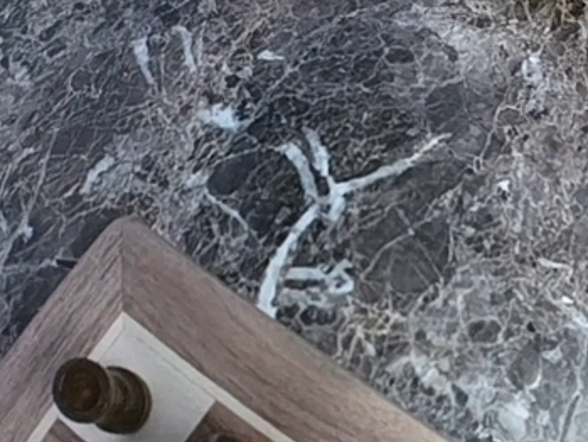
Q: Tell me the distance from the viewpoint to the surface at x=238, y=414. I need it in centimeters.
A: Depth: 13.8 cm.
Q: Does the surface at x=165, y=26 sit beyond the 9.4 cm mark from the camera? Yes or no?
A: Yes.
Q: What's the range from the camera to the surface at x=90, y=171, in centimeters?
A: 19.0 cm or so.
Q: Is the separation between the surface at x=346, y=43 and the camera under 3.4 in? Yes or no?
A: No.
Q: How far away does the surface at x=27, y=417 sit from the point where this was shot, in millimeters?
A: Its depth is about 136 mm.
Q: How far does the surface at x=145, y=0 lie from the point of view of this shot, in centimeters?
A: I'd estimate 21.9 cm.
